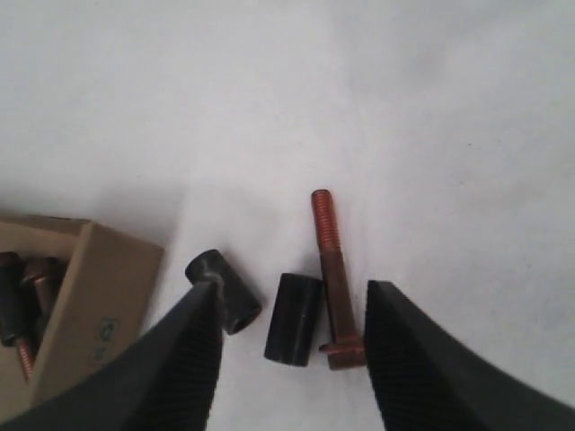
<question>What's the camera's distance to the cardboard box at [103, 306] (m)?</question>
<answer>Approximately 0.180 m.</answer>
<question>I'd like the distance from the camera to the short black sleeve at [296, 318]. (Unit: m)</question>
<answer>It's about 0.180 m away.</answer>
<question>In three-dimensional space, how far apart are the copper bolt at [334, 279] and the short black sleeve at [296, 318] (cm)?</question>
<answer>It comes to 2.3 cm.</answer>
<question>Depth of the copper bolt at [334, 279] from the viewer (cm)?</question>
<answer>18.6 cm or so.</answer>
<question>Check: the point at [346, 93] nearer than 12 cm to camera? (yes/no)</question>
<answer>no</answer>
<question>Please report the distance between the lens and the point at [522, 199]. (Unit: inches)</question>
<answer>7.4 in from the camera.</answer>
